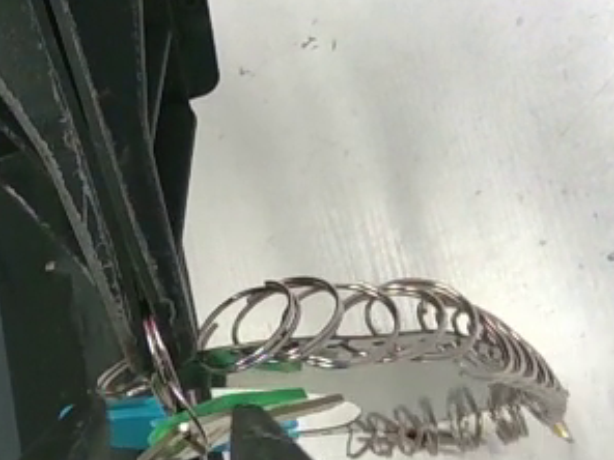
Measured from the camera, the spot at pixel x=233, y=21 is 19.8 inches away.
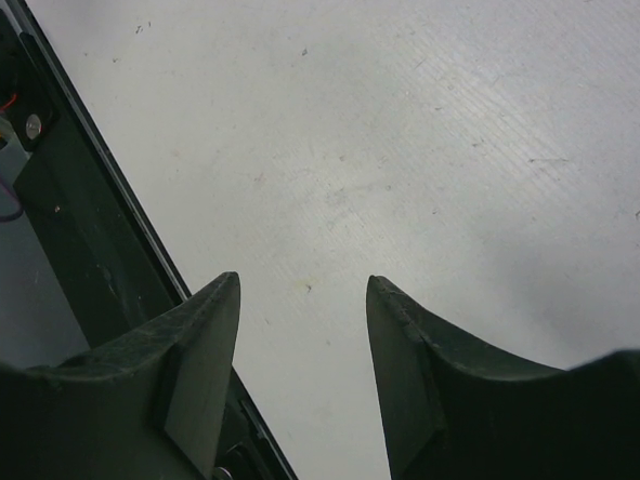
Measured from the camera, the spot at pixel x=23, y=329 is 20.6 inches away.
